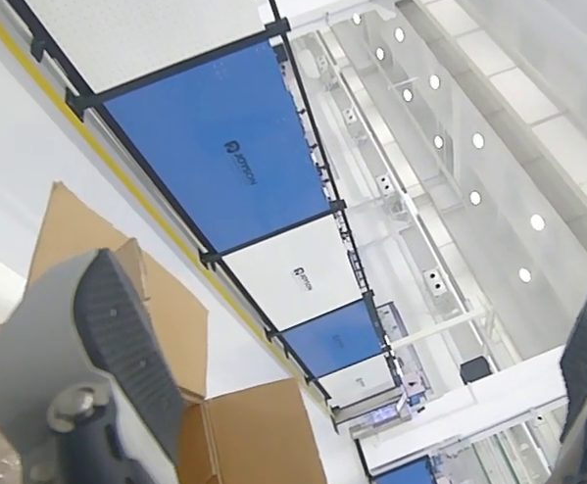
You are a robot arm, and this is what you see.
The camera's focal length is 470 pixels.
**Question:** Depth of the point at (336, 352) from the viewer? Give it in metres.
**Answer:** 5.368

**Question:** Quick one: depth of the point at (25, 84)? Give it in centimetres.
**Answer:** 219.4

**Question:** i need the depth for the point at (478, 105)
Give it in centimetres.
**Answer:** 740.8

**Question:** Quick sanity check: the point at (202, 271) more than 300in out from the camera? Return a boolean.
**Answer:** False

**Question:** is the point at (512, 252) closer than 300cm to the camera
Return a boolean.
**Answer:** False

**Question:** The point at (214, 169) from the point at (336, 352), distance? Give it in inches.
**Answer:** 119.0

